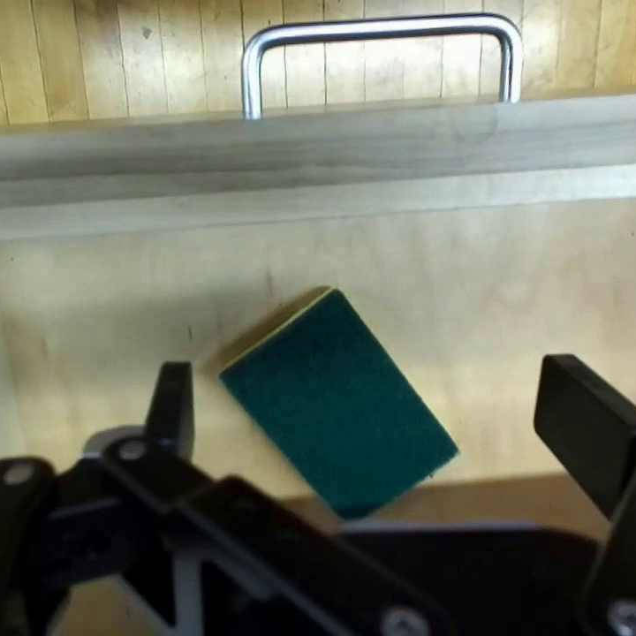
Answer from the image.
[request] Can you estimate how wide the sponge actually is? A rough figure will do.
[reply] Around 7 cm
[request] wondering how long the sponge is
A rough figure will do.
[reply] Around 11 cm
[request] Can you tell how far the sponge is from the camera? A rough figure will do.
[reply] Around 30 cm
